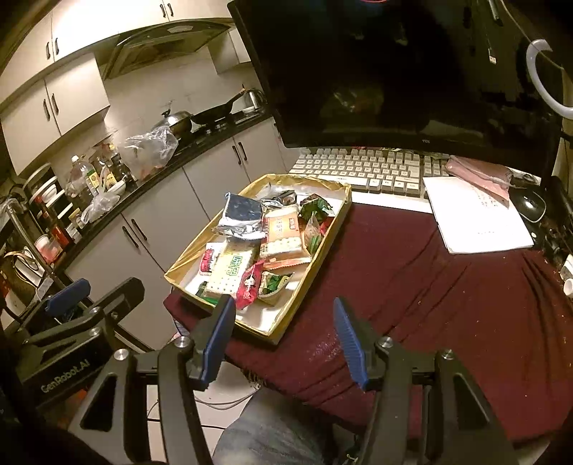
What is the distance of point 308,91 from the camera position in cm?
40.4

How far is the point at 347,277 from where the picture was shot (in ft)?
0.892

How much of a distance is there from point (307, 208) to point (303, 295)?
129mm

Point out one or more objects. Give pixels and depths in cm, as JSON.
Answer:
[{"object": "green-lettered cracker pack", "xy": [229, 272], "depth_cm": 27.8}, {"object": "white keyboard", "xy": [362, 168], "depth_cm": 40.9}, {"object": "silver foil bag", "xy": [240, 215], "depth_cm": 30.7}, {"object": "dark monitor", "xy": [394, 72], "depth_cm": 28.8}, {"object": "red packet", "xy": [247, 288], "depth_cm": 24.5}, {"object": "shallow gold-rimmed box", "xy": [305, 285], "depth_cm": 24.9}]

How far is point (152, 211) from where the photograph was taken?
885 millimetres

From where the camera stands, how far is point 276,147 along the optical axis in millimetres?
1477

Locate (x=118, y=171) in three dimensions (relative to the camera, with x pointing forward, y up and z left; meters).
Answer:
(0.927, 0.396, 0.930)

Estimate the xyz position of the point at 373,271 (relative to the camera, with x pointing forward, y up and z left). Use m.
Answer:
(0.266, -0.037, -0.112)

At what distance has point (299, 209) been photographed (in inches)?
13.64

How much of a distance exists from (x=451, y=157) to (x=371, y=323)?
0.365 meters

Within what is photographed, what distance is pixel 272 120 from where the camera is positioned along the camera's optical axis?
4.519ft

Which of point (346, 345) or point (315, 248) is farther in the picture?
point (315, 248)

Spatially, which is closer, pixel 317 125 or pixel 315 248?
pixel 315 248

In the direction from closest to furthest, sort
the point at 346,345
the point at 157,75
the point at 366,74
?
the point at 346,345 → the point at 366,74 → the point at 157,75

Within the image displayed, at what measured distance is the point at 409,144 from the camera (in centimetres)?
38.9

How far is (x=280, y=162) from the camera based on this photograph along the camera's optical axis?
154.1 centimetres

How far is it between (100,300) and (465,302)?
1.095ft

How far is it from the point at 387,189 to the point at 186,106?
1592 mm
